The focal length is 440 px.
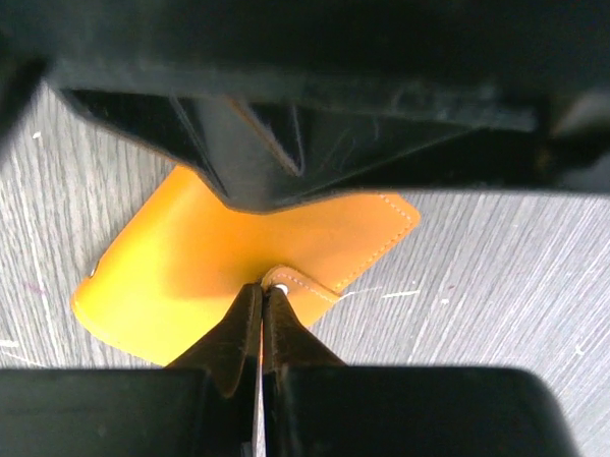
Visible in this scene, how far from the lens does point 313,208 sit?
135 millimetres

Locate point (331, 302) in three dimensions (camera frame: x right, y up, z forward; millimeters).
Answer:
(9, -26, 158)

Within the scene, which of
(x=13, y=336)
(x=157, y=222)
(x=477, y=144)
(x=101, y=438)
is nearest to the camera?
(x=101, y=438)

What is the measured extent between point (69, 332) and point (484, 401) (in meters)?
0.180

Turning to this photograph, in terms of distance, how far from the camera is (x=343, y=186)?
0.276 feet

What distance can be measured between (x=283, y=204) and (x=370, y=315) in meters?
0.116

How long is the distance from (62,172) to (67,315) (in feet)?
0.219

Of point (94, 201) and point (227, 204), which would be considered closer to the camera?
point (227, 204)

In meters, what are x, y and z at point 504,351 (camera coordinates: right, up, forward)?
(0.105, -0.065, 0.241)

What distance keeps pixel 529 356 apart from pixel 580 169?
22.9cm

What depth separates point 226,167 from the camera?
0.088 meters

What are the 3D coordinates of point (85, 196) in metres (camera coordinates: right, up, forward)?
(-0.071, 0.010, 0.137)

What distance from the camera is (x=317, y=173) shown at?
0.083 m

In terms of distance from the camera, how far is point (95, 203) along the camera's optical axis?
13.9 cm

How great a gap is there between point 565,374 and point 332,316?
163mm

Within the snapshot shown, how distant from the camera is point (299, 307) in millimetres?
153

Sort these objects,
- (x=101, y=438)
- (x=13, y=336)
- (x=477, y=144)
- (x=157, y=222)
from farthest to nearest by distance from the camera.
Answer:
(x=13, y=336), (x=157, y=222), (x=477, y=144), (x=101, y=438)

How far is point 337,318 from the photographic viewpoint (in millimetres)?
198

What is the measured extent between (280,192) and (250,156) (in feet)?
0.043

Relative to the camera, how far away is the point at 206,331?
0.152m

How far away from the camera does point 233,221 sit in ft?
0.433

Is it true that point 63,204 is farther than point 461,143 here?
Yes

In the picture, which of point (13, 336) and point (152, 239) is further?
point (13, 336)
